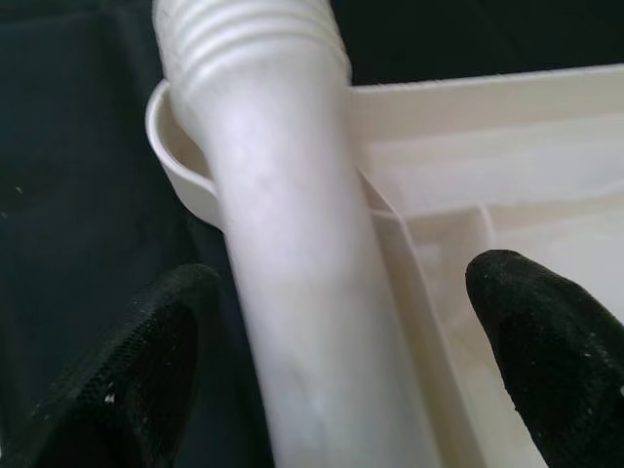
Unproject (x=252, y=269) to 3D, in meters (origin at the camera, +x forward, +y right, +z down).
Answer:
(0.102, -0.015, 0.010)

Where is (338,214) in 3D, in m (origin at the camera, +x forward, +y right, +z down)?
(0.103, 0.007, -0.004)

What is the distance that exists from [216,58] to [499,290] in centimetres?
8.9

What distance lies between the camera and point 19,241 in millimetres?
140

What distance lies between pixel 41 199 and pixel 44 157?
0.018 metres

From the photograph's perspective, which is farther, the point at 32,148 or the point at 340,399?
the point at 32,148

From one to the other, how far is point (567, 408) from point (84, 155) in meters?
0.168

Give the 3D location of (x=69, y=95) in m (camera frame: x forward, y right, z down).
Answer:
(0.164, -0.099, -0.056)

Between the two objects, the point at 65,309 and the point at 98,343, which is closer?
the point at 98,343

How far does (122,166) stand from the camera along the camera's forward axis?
0.155 meters

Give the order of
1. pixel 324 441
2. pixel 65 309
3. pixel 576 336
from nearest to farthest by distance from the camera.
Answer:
pixel 576 336
pixel 324 441
pixel 65 309

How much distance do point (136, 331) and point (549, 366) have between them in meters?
0.072

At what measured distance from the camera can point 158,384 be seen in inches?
2.71

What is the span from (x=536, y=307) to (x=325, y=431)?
0.168 ft

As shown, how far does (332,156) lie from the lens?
0.353ft

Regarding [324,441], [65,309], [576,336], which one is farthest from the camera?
[65,309]

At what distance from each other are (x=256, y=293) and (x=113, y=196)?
8.4 cm

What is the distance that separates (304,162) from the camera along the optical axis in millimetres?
103

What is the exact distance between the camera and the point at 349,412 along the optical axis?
88mm

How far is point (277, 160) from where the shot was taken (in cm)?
10.2

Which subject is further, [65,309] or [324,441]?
[65,309]

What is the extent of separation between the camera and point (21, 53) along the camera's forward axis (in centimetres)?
16.9

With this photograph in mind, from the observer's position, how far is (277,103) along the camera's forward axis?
4.10 inches
